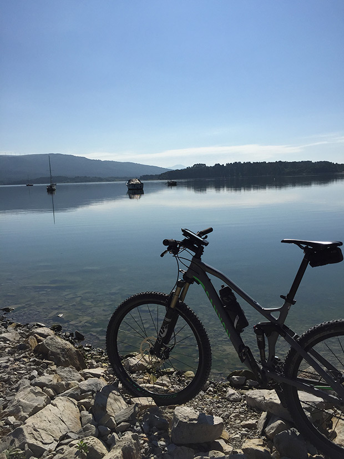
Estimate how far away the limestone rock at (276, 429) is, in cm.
336.1
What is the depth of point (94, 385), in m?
4.090
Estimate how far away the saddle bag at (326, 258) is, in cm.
316.0
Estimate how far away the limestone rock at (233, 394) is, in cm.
449.2
